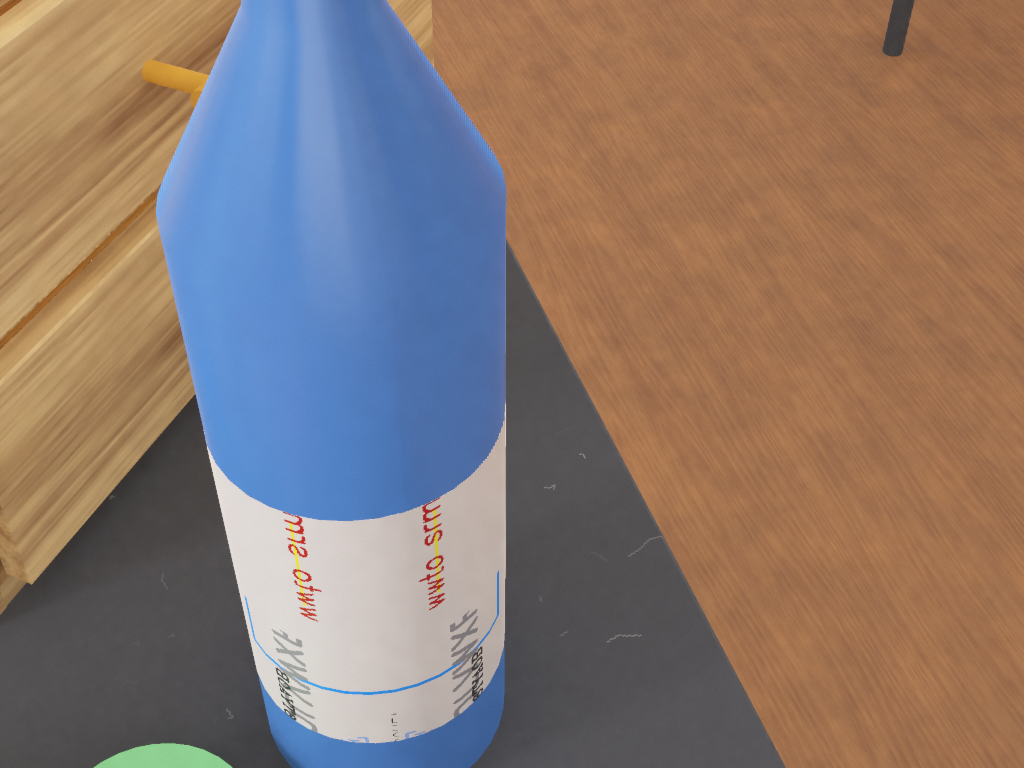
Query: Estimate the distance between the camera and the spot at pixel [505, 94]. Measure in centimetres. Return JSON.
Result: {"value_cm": 187.8}
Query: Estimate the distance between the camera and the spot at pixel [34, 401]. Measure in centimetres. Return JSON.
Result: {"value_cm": 50.0}
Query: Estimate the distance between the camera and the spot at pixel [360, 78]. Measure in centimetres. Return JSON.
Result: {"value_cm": 30.8}
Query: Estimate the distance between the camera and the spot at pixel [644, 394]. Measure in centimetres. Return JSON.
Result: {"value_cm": 147.8}
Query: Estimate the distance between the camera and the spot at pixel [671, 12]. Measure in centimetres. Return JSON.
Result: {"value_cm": 203.1}
